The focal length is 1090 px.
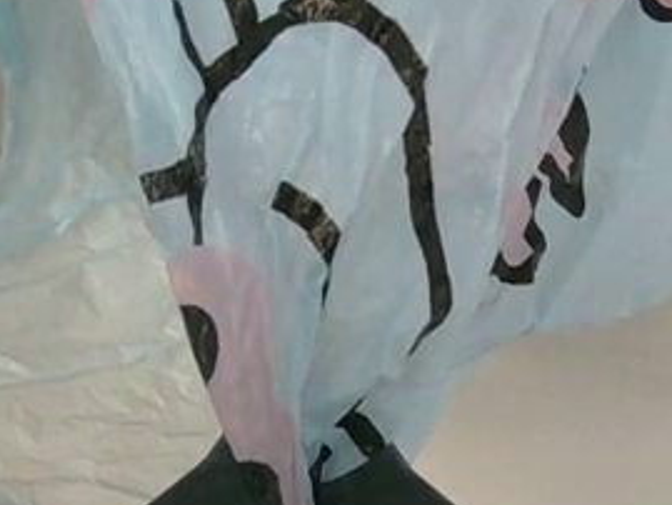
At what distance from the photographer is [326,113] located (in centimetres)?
10.6

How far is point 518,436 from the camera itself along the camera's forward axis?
329 mm

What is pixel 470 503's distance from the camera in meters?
0.331

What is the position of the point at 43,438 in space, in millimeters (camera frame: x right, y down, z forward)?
(-85, 54, 315)

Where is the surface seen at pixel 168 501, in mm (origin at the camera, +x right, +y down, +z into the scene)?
(-15, 22, 95)

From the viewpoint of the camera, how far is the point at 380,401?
0.374 feet

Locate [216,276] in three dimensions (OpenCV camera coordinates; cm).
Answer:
(-1.1, 0.2, 10.2)

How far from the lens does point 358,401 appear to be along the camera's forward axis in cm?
11.2

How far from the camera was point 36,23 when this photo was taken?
1.011 ft

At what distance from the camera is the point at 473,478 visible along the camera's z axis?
0.331 metres

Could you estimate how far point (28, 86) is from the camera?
0.310 m

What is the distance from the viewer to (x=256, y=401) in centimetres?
10.4
